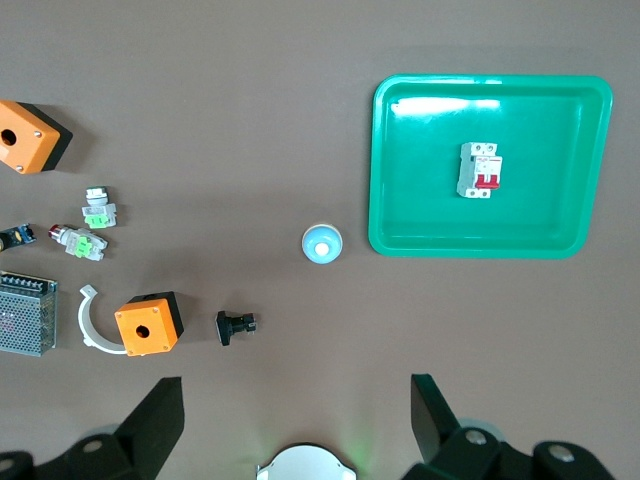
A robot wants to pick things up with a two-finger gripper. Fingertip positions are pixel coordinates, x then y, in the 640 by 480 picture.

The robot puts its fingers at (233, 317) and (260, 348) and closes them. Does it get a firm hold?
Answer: No

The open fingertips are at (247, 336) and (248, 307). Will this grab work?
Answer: Yes

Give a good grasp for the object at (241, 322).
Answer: [[233, 344], [238, 308]]

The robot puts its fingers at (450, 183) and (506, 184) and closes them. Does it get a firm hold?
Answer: Yes

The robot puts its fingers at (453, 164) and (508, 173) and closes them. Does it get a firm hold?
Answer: Yes

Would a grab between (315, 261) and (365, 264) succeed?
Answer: No

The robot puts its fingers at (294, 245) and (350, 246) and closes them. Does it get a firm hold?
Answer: Yes

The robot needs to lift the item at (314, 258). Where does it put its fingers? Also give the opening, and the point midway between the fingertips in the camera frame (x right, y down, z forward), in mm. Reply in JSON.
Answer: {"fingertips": [[297, 239], [347, 243]], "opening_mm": 81, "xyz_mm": [0, 0, 615]}

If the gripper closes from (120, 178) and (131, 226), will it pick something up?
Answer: No

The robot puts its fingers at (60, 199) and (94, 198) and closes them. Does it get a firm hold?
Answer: No

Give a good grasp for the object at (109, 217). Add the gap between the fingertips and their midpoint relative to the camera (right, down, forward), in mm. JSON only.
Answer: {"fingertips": [[97, 178], [108, 232]], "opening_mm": 87, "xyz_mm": [-348, -56, 610]}

